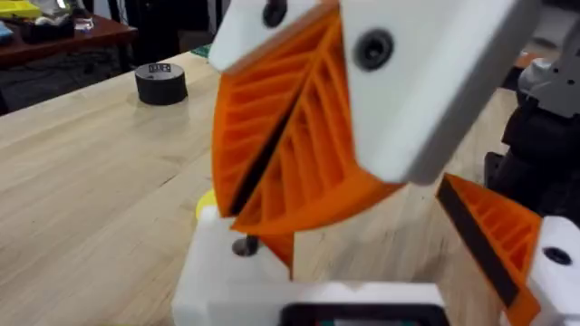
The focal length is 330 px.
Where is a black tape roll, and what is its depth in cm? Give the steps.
Position in the image: (159, 77)
Edges: (137, 87), (185, 80)
Apparent size = sqrt((185 - 137)^2 + (87 - 80)^2) = 49 px
True size ≈ 8.2 cm
Distance = focal length * true size / apparent size = 330 * 8.2 / 49 = 55.2 cm
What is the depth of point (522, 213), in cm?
18.6
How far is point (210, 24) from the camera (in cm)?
252.0
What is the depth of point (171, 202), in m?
0.393
